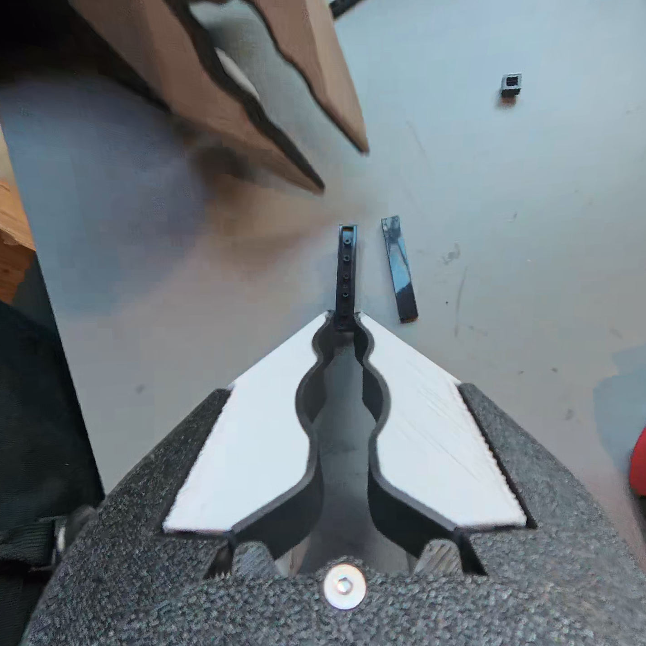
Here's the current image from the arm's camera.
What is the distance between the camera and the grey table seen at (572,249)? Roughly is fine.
The camera is 146 mm from the grey table seen at (572,249).
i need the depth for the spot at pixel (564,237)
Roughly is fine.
Roughly 148 mm from the viewpoint.
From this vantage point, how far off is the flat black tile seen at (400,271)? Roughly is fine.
Roughly 159 mm from the viewpoint.
